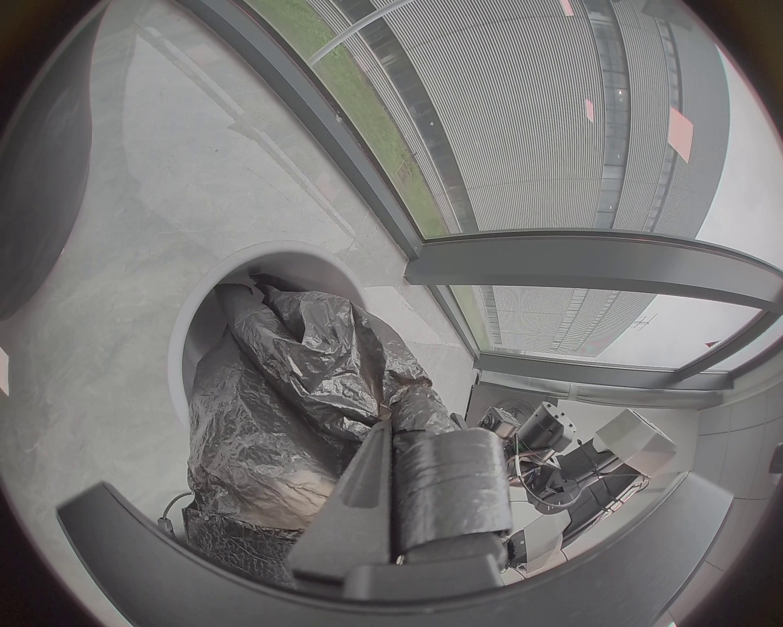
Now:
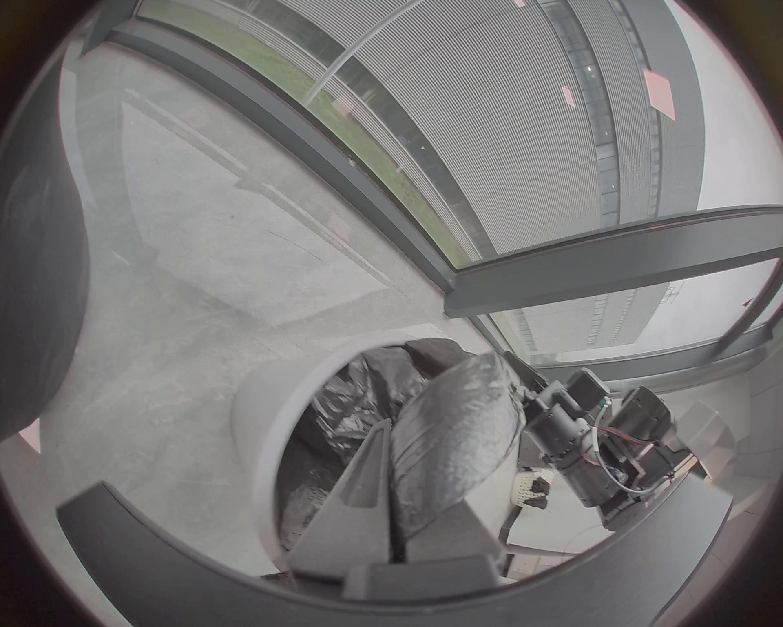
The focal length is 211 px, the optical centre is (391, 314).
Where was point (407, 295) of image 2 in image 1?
[369, 252]
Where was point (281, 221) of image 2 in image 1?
[259, 161]
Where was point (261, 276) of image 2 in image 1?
[232, 205]
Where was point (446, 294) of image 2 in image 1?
[410, 260]
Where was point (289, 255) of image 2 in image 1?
[261, 192]
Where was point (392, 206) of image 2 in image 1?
[370, 166]
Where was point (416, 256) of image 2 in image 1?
[385, 218]
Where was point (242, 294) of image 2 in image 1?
[212, 219]
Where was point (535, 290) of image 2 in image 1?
[492, 271]
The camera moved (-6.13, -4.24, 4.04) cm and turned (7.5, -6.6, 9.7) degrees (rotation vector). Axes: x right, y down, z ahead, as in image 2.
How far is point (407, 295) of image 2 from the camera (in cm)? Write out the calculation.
Same point in image 1: (369, 252)
Lens distortion: small
Without the rotation = (369, 252) rotated by (-7.5, 6.6, -9.7) degrees = (386, 284)
Parallax in x = 386 - 407 = -21 px
Pixels from centre = 386 - 391 = -5 px
Depth = (focal length · move right - pixels from centre · move ahead) / parallax = (211 · (-6.13) - (-5) · 4.04) / (-21) = (-1293.43 - (-20.2)) / (-21) = -1273.23 / (-21) = 60.6 cm
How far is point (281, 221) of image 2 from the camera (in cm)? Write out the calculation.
Same point in image 1: (259, 161)
Lens distortion: too large to triangulate
Estimated depth ≈ 34.3 cm
